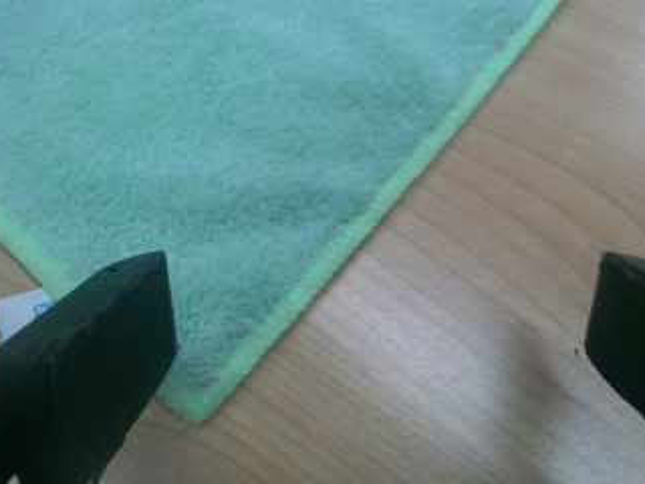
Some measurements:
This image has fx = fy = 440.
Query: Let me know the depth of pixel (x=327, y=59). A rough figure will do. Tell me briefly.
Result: Seen from the camera, pixel (x=327, y=59) lies at a depth of 158 mm.
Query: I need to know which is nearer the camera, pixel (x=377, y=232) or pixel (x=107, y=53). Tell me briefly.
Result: Out of pixel (x=377, y=232) and pixel (x=107, y=53), closest to the camera is pixel (x=377, y=232).
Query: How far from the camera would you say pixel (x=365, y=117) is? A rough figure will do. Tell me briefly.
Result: In camera coordinates, pixel (x=365, y=117) has a depth of 145 mm.
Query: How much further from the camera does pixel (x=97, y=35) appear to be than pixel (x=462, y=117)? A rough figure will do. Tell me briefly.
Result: How much farther pixel (x=97, y=35) is than pixel (x=462, y=117) from the camera: 26 mm.
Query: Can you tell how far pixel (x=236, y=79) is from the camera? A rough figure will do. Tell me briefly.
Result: Pixel (x=236, y=79) is at a depth of 156 mm.
